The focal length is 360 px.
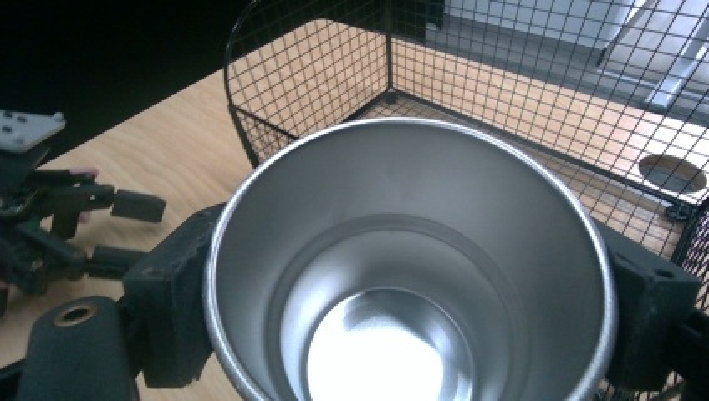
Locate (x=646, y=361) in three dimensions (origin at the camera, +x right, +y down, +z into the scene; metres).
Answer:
(0.052, 0.029, 0.064)

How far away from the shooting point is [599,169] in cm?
32.6

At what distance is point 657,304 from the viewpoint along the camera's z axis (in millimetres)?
61

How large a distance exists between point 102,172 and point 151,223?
12.0cm

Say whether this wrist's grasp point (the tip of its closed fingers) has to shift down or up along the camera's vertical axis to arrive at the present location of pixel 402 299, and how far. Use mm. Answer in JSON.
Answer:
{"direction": "down", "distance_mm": 25}

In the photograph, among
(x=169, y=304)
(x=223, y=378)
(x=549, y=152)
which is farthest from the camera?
(x=549, y=152)

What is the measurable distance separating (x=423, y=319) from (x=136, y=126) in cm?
49.1

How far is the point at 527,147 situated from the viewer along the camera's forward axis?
0.362 metres

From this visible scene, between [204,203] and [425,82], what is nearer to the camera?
[204,203]

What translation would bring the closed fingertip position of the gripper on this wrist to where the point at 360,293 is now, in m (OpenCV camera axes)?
(-0.007, 0.023, 0.003)

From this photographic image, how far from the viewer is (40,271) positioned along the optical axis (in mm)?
223

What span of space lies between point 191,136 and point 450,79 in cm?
33.1

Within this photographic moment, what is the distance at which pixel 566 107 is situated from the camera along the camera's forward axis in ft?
1.307

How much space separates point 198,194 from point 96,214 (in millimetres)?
107

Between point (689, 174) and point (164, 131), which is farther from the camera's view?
point (164, 131)

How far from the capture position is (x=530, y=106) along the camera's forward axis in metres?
0.408

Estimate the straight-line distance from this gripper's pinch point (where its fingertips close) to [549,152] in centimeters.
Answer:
30.3

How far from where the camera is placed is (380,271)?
11.3 centimetres

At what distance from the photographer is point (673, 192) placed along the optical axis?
0.300 m

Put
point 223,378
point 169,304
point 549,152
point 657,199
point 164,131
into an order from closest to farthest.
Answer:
1. point 169,304
2. point 223,378
3. point 657,199
4. point 549,152
5. point 164,131

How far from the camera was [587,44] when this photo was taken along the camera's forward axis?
145.4 centimetres

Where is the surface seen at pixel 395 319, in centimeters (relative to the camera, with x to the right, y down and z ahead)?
(1.3, 3.6, 11.0)

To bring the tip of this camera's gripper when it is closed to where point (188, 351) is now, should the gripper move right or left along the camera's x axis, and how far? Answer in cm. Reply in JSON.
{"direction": "left", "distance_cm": 3.9}

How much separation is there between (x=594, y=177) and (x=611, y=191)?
18 millimetres

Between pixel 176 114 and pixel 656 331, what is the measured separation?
523 mm

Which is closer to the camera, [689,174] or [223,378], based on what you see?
[223,378]

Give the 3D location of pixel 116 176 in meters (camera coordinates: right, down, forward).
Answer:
(-0.268, -0.027, 0.407)
